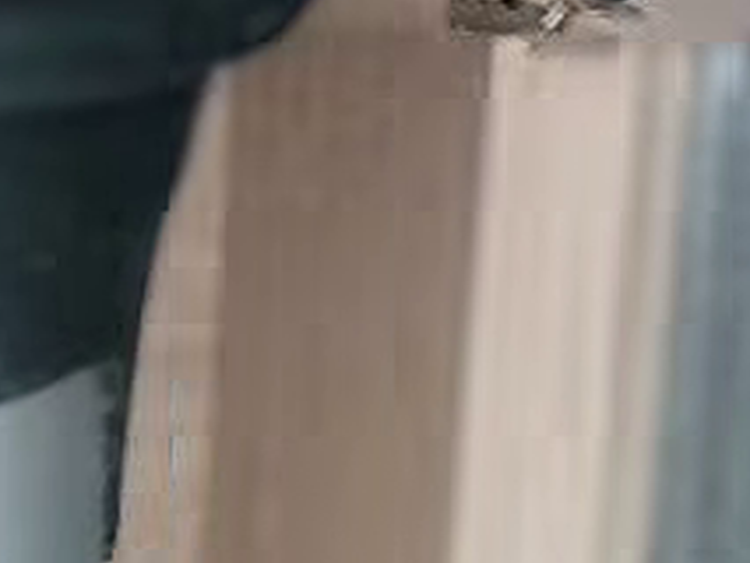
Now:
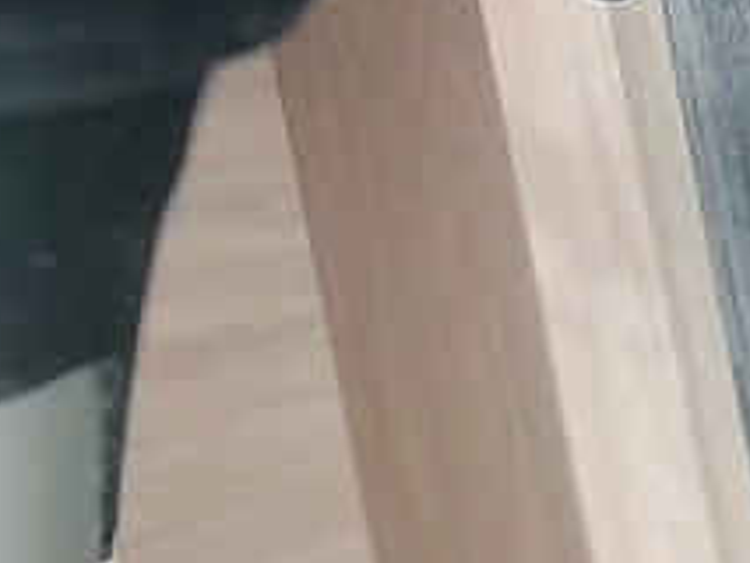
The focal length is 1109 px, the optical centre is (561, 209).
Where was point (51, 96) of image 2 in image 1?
on the gripper
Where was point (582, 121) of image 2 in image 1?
[574, 267]
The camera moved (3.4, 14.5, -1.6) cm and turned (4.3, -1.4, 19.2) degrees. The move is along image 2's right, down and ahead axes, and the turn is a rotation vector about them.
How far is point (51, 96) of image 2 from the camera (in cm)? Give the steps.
Match in image 1: it moves with the camera, so can't triangulate
Depth by eye ≈ 5.1 cm
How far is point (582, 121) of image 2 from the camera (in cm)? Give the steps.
Match in image 1: (574, 267)
Lens distortion: small
Without the rotation = (574, 267) rotated by (-4.3, 1.4, -19.2) degrees = (633, 337)
Disparity in y = 337 - 121 = 216 px
Pixels from centre = 337 - 209 = 128 px
Depth = (focal length · move down - pixels from centre · move ahead) / disparity = (1109 · 14.5 - 128 · (-1.6)) / 216 = (16080.5 - (-204.8)) / 216 = 16285.3 / 216 = 75.4 cm
